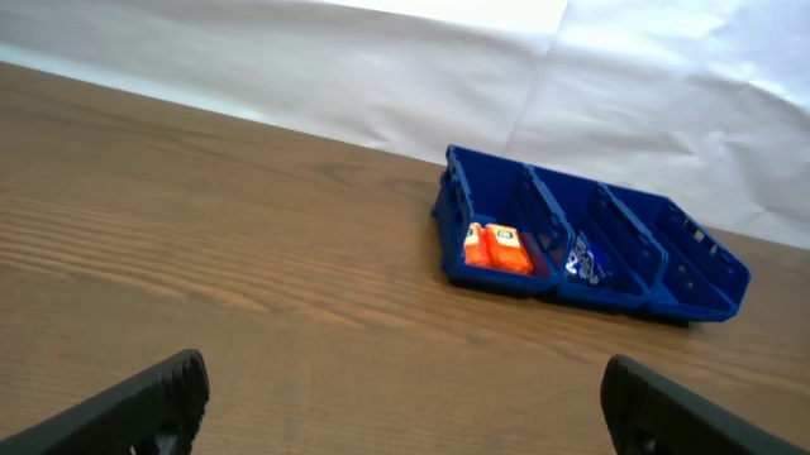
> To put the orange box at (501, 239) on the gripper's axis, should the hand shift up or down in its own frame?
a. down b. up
a.
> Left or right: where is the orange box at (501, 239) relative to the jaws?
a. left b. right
b.
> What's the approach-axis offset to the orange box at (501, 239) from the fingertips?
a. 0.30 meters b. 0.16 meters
a.
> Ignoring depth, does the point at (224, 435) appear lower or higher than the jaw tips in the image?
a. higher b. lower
b.
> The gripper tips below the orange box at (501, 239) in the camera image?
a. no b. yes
b.
